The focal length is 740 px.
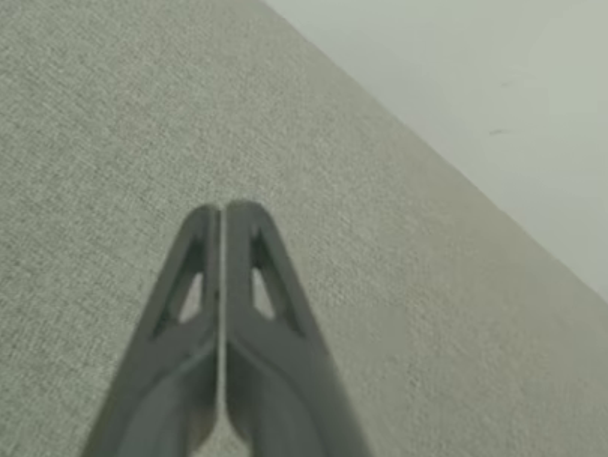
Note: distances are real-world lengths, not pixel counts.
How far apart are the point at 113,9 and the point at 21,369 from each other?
17.4 cm

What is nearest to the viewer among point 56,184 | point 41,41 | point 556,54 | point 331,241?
point 56,184

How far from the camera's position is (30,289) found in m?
0.195

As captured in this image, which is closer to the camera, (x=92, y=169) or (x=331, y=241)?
(x=92, y=169)

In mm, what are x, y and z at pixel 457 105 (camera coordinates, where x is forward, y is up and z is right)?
(677, 112, 138)

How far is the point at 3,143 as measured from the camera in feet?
0.702

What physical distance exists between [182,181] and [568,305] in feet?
1.057

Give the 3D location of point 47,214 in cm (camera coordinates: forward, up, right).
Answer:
(21.1, 0.4, -7.6)

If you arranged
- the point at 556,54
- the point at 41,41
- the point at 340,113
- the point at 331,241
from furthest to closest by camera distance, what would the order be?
1. the point at 556,54
2. the point at 340,113
3. the point at 331,241
4. the point at 41,41

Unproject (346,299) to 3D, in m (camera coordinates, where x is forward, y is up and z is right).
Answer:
(0.293, -0.028, 0.017)

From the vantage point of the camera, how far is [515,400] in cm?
34.4

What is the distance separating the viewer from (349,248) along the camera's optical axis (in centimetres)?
31.6

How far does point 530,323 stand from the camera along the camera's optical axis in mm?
413

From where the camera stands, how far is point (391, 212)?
36.9 cm

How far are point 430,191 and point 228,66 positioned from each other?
152 mm

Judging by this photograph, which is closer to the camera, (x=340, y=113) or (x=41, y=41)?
(x=41, y=41)

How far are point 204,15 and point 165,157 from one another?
124 mm

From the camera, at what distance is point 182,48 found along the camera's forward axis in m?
0.320

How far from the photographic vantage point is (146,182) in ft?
0.815

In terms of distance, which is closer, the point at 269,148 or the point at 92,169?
the point at 92,169

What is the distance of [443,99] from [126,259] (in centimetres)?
50.1

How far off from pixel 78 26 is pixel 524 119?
19.68 inches

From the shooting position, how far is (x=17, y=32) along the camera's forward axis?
0.805 ft
